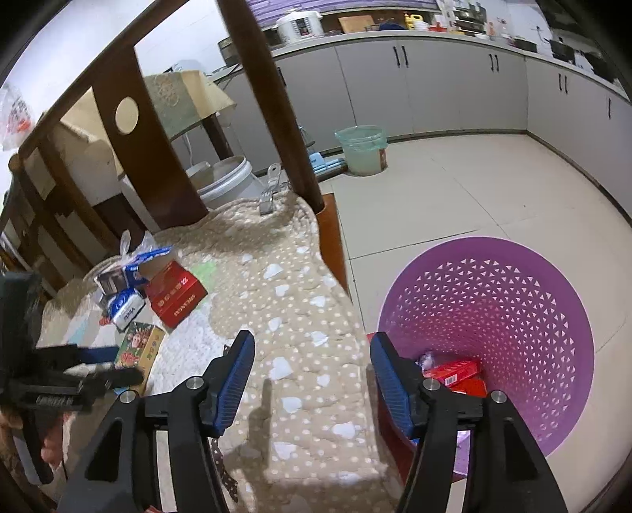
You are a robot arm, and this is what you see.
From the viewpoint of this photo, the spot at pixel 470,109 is 111.2 cm away.
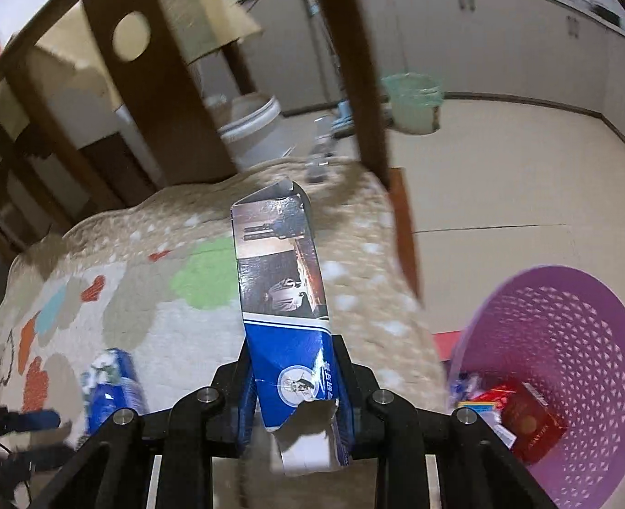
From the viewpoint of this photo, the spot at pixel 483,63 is 101.2 cm away.
